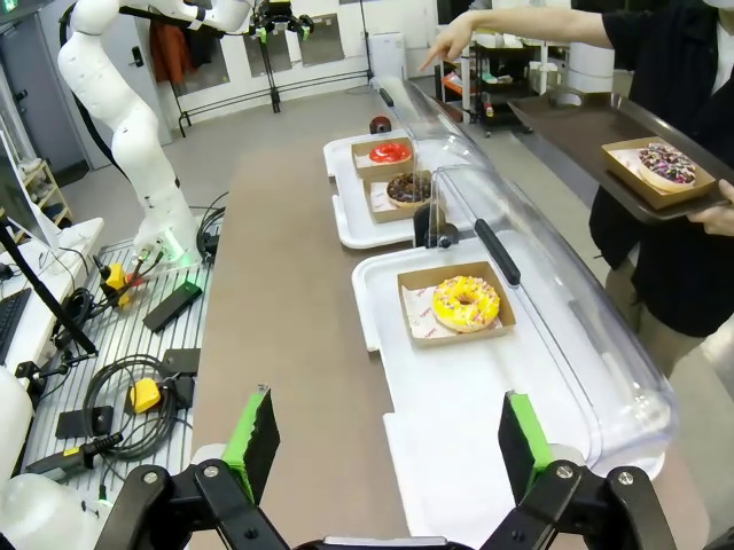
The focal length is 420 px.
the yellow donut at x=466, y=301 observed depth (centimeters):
57.7
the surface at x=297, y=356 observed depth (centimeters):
57.7
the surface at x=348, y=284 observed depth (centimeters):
67.1
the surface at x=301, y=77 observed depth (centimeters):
393.9
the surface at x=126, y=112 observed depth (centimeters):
76.6
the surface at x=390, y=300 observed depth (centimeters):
61.8
